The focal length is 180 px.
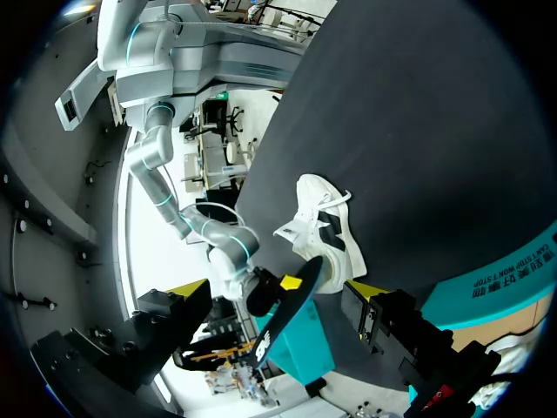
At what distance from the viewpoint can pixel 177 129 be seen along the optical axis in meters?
3.909

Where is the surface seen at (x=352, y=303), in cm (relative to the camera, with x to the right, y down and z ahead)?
(3.9, 4.6, 8.1)

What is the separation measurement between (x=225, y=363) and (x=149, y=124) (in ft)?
10.490

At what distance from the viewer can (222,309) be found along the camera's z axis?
2.471m

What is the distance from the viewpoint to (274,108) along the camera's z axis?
2065 mm

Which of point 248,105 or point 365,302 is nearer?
point 365,302

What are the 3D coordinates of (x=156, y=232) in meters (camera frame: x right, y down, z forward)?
(-2.256, 0.344, 2.899)

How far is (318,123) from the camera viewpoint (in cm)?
43.0

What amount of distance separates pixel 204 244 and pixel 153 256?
101.4 cm

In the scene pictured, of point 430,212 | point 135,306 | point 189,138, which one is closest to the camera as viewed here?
point 430,212

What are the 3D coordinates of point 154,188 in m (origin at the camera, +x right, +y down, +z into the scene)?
(-0.444, -0.091, 0.557)

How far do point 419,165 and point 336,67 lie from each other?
11.88 inches

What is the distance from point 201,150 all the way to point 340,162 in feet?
12.222

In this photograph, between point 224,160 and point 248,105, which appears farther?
point 224,160

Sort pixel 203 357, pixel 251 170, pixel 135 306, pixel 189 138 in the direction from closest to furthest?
pixel 251 170 → pixel 203 357 → pixel 135 306 → pixel 189 138

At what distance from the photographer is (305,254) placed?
0.382 metres

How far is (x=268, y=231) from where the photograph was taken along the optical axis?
2.684 ft

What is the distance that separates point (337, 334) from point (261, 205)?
625mm

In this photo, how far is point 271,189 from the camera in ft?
2.390

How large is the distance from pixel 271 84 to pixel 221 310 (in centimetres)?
285.5

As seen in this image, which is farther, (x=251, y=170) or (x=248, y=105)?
(x=248, y=105)

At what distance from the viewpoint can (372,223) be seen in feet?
1.105

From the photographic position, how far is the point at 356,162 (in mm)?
351
